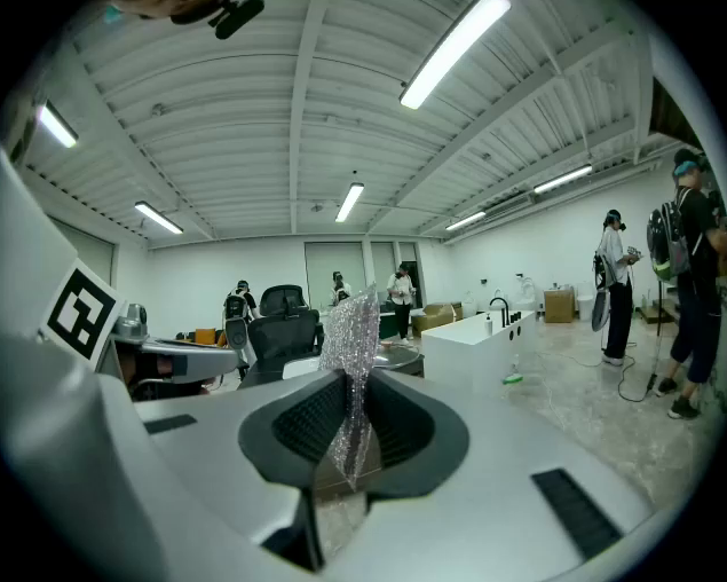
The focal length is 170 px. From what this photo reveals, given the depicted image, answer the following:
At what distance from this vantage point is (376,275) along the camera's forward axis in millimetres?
4752

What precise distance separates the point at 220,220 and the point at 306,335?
3.472 m

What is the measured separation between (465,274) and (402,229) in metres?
2.500

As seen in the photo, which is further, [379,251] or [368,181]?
[379,251]

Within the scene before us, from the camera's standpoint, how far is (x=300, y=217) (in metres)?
3.444

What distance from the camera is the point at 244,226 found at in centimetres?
329.6

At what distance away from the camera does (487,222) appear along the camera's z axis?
151.18 inches

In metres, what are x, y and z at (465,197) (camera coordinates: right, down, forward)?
(2.238, -2.026, 3.187)

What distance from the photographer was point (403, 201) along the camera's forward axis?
2979mm

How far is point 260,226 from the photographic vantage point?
348.0 cm

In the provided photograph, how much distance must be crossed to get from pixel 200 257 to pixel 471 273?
738.4 centimetres

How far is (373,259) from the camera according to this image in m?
4.769

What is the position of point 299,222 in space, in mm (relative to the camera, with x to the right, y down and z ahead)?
(-1477, -1566, 3683)

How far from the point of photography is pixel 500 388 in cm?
131.2

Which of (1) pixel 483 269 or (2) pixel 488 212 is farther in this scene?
(1) pixel 483 269

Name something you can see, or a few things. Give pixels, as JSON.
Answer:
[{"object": "cloth", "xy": [349, 347]}]

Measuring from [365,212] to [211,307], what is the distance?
4.120m

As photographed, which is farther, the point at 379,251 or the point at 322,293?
the point at 379,251
